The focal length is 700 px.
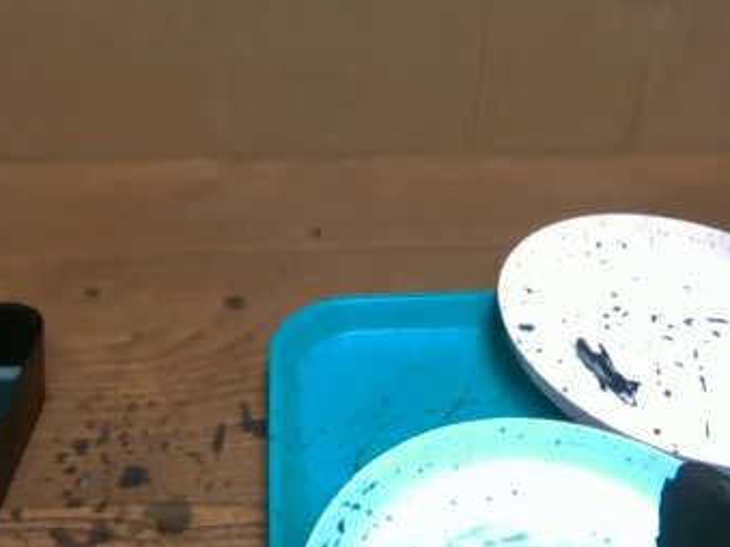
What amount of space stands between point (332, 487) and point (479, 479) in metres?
0.062

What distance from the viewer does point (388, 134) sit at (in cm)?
61.6

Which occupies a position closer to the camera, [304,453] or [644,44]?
[304,453]

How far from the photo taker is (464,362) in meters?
0.374

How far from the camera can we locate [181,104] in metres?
0.584

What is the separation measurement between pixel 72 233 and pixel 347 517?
319 millimetres

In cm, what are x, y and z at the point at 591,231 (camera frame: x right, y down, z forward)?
(13.6, -2.6, 43.2)

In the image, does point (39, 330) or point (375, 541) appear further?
point (39, 330)

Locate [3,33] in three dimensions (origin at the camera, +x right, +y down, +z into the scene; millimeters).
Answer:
(-293, -194, 540)

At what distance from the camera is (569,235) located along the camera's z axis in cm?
42.6

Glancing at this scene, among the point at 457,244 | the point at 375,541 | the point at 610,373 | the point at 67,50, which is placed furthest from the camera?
the point at 67,50

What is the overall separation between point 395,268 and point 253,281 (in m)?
0.093

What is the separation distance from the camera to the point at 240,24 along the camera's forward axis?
556 millimetres

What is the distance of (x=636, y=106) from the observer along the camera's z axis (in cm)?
62.5

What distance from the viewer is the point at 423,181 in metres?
0.576

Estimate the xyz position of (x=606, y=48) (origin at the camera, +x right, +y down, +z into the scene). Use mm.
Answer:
(203, -190, 596)

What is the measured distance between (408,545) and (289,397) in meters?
0.098

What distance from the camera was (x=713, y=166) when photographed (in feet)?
2.025

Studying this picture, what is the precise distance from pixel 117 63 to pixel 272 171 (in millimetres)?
156

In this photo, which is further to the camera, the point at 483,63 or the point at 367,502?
the point at 483,63

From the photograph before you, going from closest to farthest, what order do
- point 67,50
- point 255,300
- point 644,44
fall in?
point 255,300 → point 67,50 → point 644,44

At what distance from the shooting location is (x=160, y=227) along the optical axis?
49.9 centimetres

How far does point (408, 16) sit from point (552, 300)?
289 mm
